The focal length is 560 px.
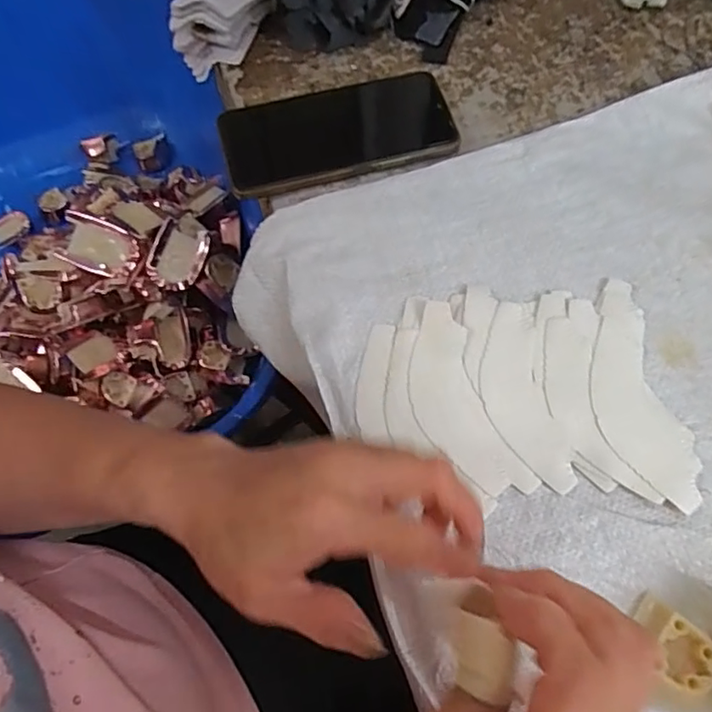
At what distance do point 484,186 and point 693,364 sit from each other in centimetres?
17.9

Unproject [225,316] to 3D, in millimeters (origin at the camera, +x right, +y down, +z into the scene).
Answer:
(-113, -35, 514)

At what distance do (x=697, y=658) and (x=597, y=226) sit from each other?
25.8 centimetres

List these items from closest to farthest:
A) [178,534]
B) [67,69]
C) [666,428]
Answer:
[178,534]
[666,428]
[67,69]

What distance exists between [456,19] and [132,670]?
0.496 meters

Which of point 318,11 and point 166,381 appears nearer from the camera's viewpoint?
point 318,11

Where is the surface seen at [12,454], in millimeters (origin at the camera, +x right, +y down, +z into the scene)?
(-158, 46, 279)

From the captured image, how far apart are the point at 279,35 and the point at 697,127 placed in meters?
0.329

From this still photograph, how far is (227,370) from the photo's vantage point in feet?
1.705

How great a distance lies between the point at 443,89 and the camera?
16.75 inches

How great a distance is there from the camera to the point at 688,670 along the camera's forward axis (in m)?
0.251

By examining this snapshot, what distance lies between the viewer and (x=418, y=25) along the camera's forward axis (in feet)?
1.481

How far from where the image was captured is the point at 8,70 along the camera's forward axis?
71.3cm

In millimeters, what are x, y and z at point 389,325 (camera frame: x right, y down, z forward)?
(22, -19, 349)

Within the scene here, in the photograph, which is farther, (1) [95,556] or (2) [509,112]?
(2) [509,112]

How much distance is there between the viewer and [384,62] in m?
0.447

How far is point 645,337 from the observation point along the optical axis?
1.084ft

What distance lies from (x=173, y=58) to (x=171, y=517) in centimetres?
61.4

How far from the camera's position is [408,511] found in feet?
0.756

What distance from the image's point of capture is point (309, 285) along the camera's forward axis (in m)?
0.367

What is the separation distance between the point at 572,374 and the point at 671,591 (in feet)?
0.412

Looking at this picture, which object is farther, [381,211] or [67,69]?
[67,69]

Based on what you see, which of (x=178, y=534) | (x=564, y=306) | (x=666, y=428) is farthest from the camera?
(x=564, y=306)
